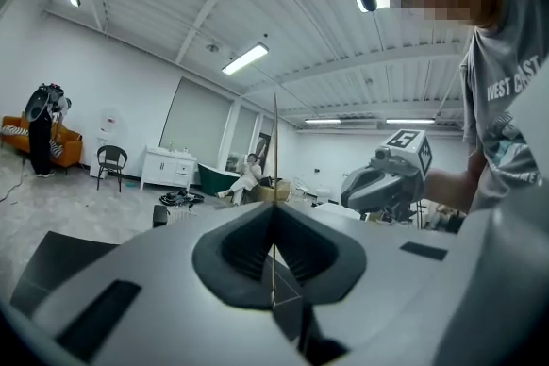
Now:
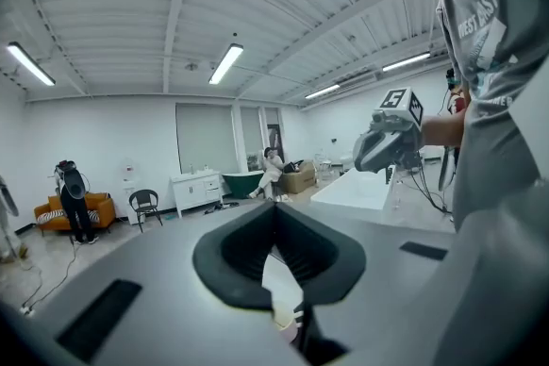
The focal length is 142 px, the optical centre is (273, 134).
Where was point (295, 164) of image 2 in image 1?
[273, 180]
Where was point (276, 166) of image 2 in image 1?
[254, 175]
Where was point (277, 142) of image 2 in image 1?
[263, 153]
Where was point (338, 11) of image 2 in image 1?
[367, 52]
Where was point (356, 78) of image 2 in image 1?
[358, 120]
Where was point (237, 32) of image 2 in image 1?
[268, 34]
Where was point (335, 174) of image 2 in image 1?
[307, 203]
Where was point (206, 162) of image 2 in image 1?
[187, 145]
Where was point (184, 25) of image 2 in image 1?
[223, 7]
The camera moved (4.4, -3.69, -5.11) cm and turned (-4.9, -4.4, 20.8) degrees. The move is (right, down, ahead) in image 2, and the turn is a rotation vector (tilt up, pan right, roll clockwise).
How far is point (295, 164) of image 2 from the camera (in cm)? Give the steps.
In image 1: (273, 180)
Lens distortion: small
Without the rotation = (273, 180) rotated by (4.9, 4.4, -20.8) degrees = (298, 163)
Disparity in x = 298 − 295 = 3 px, too small to triangulate
Estimated depth ≈ 364.6 cm
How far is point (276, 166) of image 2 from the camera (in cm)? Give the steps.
In image 1: (254, 175)
Lens distortion: small
Without the rotation = (254, 175) rotated by (4.9, 4.4, -20.8) degrees = (278, 164)
Disparity in x = 278 − 276 = 2 px, too small to triangulate
Estimated depth ≈ 323.1 cm
